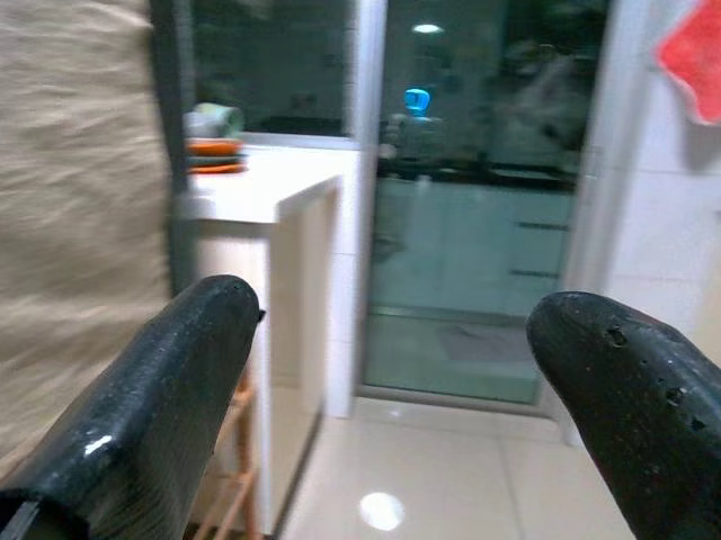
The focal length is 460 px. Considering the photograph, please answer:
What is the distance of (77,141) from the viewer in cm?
37.3

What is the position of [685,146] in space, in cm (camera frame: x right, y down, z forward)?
(69.8, -25.1, 97.5)

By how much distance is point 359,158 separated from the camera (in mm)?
1082

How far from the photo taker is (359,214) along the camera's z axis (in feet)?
3.688

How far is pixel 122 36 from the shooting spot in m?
0.416

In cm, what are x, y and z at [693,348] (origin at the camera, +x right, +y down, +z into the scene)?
(5.1, 1.3, 6.9)

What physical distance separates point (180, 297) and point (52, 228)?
343 mm

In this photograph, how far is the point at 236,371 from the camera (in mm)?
96

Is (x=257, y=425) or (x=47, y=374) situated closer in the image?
(x=47, y=374)

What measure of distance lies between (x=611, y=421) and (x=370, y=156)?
1.074m

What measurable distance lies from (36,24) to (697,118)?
1.121 metres

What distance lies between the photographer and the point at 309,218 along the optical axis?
92.8cm

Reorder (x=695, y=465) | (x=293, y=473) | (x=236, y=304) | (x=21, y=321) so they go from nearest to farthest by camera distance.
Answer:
1. (x=695, y=465)
2. (x=236, y=304)
3. (x=21, y=321)
4. (x=293, y=473)

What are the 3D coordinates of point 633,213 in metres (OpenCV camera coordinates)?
(0.624, -0.116, 1.036)

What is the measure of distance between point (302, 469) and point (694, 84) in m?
1.232

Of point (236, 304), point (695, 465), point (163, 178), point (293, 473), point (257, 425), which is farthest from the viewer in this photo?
point (293, 473)

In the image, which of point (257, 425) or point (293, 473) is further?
point (293, 473)

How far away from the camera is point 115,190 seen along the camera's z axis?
0.421 m

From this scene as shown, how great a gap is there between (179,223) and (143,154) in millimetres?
102

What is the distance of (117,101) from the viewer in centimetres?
41.5

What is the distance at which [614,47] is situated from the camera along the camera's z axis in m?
1.000

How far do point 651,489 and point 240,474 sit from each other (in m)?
0.871
